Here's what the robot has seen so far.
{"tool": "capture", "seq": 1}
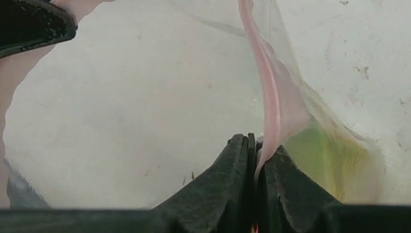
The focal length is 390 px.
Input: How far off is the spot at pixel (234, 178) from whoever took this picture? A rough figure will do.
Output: 10 centimeters.
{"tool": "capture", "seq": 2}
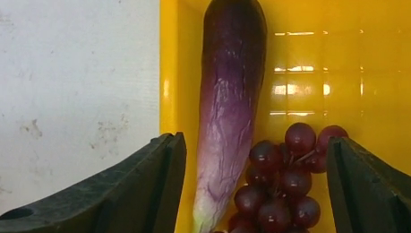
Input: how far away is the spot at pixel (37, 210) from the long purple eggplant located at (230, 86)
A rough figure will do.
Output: 17 centimeters.
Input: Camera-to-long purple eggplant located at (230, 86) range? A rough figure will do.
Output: 24 centimeters.
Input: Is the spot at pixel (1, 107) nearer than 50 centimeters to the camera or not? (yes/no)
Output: Yes.
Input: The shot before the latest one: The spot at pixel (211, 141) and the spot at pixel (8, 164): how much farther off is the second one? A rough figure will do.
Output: 11 centimeters.
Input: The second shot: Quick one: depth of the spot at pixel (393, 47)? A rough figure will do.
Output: 25 centimeters.
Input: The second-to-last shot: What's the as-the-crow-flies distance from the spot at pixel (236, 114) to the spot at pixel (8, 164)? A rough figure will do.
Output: 33 centimeters.
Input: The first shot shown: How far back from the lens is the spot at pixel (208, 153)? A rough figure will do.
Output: 47 centimeters.
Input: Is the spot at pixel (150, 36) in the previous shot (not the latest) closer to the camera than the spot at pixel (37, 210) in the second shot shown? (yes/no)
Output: No.
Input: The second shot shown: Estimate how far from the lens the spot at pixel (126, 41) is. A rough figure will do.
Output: 31 centimeters.
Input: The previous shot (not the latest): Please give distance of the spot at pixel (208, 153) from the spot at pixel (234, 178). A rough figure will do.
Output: 37 centimeters.
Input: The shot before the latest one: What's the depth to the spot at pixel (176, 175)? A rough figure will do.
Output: 48 centimeters.
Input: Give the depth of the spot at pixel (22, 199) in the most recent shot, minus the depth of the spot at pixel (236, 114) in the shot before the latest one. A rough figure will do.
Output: -12 centimeters.
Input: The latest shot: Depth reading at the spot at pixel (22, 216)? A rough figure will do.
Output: 8 centimeters.
